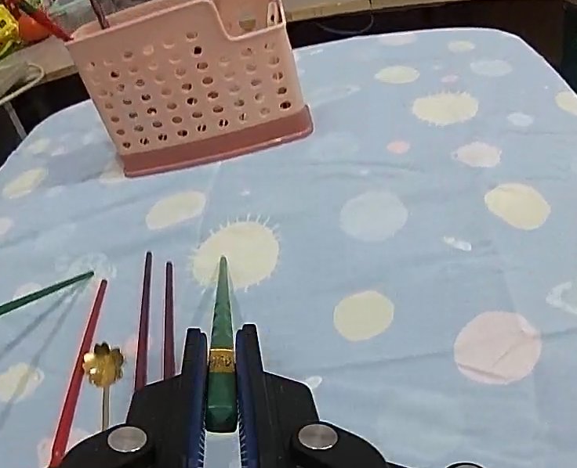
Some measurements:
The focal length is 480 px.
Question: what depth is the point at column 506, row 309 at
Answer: Approximately 254 mm.

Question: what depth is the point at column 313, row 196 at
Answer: Approximately 365 mm.

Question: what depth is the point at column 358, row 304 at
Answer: Approximately 282 mm.

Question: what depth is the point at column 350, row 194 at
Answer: Approximately 356 mm.

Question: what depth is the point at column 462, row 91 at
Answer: Approximately 440 mm.

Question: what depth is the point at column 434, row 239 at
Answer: Approximately 306 mm.

